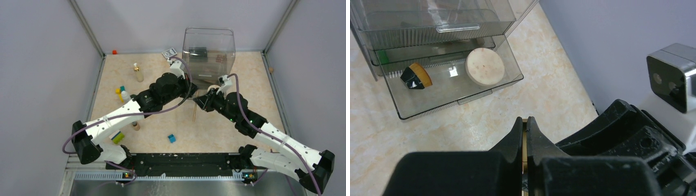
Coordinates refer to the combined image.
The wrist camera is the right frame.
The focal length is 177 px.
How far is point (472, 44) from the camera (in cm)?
42.8
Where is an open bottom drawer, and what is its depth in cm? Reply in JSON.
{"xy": [460, 100], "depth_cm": 30.8}
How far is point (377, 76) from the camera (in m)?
0.334
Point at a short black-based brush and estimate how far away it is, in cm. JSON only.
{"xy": [415, 78], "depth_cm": 29.5}
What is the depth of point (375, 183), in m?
0.295
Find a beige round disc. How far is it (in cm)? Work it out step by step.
Position in the image: (485, 66)
Opposite edges: (466, 67), (504, 67)
Apparent span = 504 - 466 = 38 px
Actual span ~ 8.7 cm
Depth = focal length * actual span / apparent span = 177 * 8.7 / 38 = 40.5 cm
